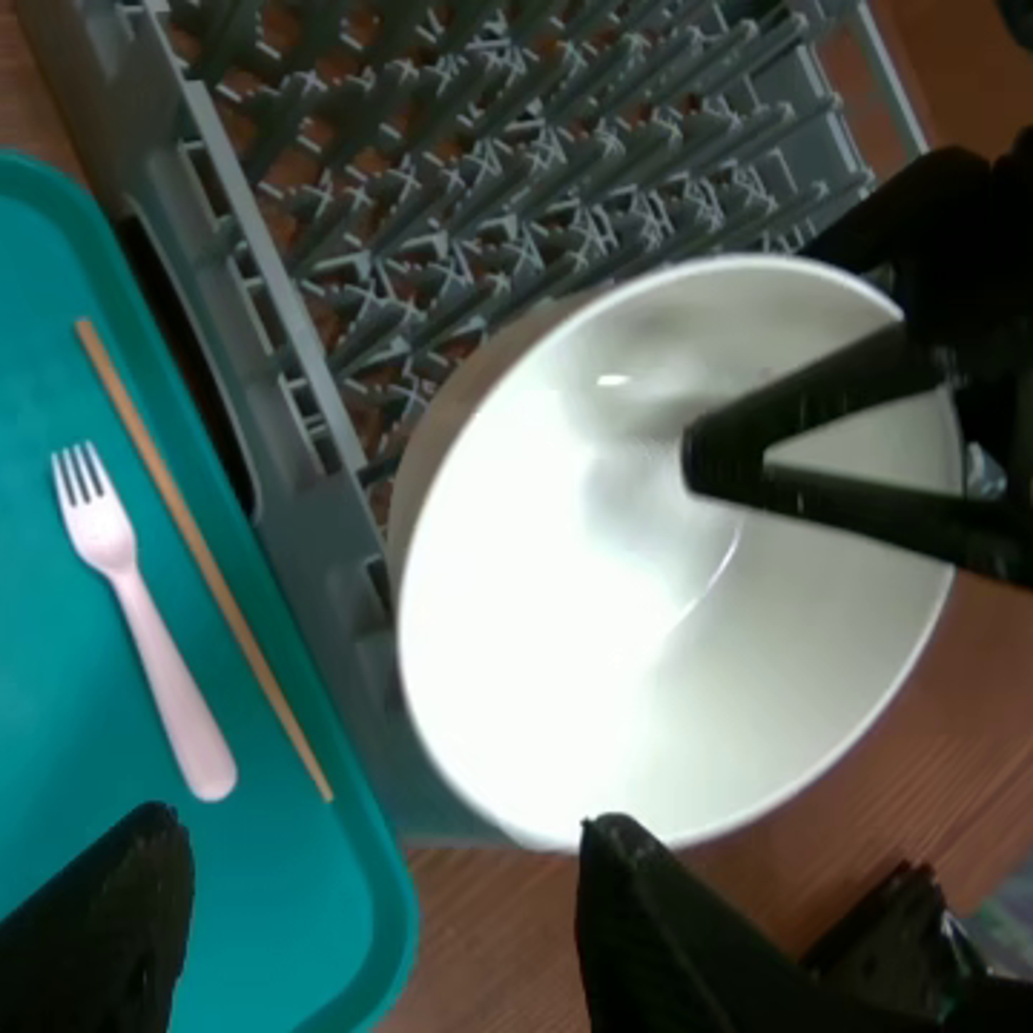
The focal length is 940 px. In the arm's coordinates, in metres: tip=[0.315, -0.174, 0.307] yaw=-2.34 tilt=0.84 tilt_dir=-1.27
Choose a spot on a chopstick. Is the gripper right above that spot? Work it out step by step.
Chopstick: at (87, 331)
Going straight down, the gripper lands at: (2, 777)
Error right in the picture ≈ 0.014 m
Error up in the picture ≈ 0.189 m
Picture right, in the arm's axes = (cos(yaw), sin(yaw)) = (cos(-2.34), sin(-2.34)) = (-0.696, -0.718)
Picture up, in the arm's axes = (-sin(yaw), cos(yaw)) = (0.718, -0.696)
Move = error right * picture right + error up * picture up = 0.014 * (-0.696, -0.718) + 0.189 * (0.718, -0.696) = (0.126, -0.142) m
New position = tip + move = (0.315, -0.174) + (0.126, -0.142) = (0.441, -0.316) m
Length of the move = sqrt(0.126^2 + (-0.142)^2) = 0.190 m
Lined up (within 0.02 m)? 0.190 >= 0.02, so no
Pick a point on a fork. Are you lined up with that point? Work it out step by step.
Fork: at (101, 532)
Going straight down, the gripper lands at: (2, 777)
Error right in the picture ≈ 0.027 m
Error up in the picture ≈ 0.100 m
Picture right, in the arm's axes = (cos(yaw), sin(yaw)) = (cos(-2.34), sin(-2.34)) = (-0.696, -0.718)
Picture up, in the arm's axes = (-sin(yaw), cos(yaw)) = (0.718, -0.696)
Move = error right * picture right + error up * picture up = 0.027 * (-0.696, -0.718) + 0.100 * (0.718, -0.696) = (0.053, -0.089) m
New position = tip + move = (0.315, -0.174) + (0.053, -0.089) = (0.368, -0.263) m
Length of the move = sqrt(0.053^2 + (-0.089)^2) = 0.104 m
Lined up (within 0.02 m)? 0.104 >= 0.02, so no
